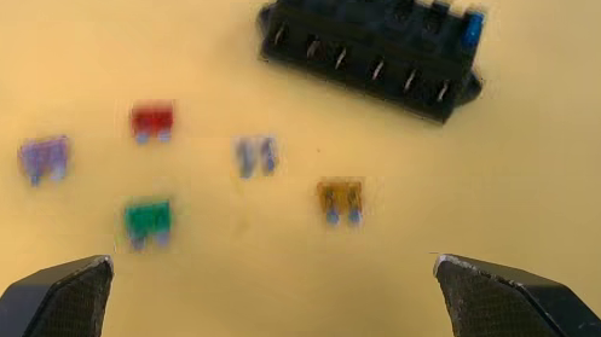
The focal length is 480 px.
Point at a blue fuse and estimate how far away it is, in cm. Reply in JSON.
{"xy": [469, 38], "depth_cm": 21.7}
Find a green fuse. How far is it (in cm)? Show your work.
Location: (148, 221)
Edge pixels: (126, 227), (171, 223)
Size in the image = √((171 - 126)² + (227 - 223)²) = 45 px
True size ≈ 1.8 cm
Depth = focal length × true size / size in the image = 480 × 1.8 / 45 = 19.2 cm
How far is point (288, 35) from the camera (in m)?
0.233
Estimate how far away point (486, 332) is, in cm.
8.5
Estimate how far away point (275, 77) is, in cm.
24.4
